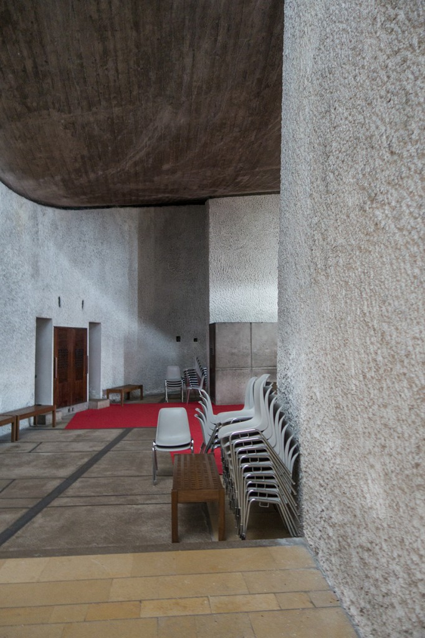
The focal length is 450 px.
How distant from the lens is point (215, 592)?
6.34 ft

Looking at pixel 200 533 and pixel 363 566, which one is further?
pixel 200 533

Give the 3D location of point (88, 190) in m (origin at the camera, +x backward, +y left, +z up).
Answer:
(-7.21, 1.98, 2.06)

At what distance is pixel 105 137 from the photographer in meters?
5.83

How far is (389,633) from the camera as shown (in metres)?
1.43

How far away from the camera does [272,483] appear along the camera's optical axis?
9.78 ft

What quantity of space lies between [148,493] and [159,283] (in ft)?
27.0

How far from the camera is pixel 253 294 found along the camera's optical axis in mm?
9586

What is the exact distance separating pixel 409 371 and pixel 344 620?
1112mm

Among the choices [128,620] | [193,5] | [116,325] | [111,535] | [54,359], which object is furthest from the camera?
[116,325]

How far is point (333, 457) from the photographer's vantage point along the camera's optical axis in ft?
6.74

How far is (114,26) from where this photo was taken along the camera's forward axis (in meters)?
4.38

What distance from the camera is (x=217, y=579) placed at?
2037 mm

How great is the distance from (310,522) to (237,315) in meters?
7.18

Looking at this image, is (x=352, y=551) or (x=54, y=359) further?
(x=54, y=359)

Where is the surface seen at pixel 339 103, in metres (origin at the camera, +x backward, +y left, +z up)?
(-1.94, -0.55, 0.93)

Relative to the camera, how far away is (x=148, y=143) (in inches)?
241

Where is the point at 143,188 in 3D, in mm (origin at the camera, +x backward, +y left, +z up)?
(-7496, 1147, 2174)

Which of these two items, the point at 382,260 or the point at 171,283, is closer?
the point at 382,260

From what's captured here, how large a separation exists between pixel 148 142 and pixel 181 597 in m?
5.56

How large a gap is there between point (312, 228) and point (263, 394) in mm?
2042

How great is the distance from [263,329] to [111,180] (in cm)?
414

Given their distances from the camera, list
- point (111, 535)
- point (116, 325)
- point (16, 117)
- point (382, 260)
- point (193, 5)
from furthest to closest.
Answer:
point (116, 325)
point (16, 117)
point (193, 5)
point (111, 535)
point (382, 260)
